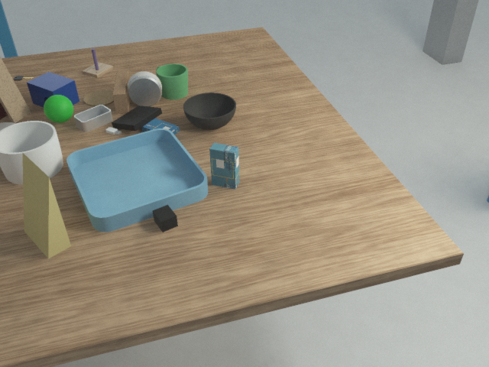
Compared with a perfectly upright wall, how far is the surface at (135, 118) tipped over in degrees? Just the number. 80
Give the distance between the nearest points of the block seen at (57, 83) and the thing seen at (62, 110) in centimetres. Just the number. 1.0
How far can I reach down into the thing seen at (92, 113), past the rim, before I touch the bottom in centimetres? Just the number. 2.5
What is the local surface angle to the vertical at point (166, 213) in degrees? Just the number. 90
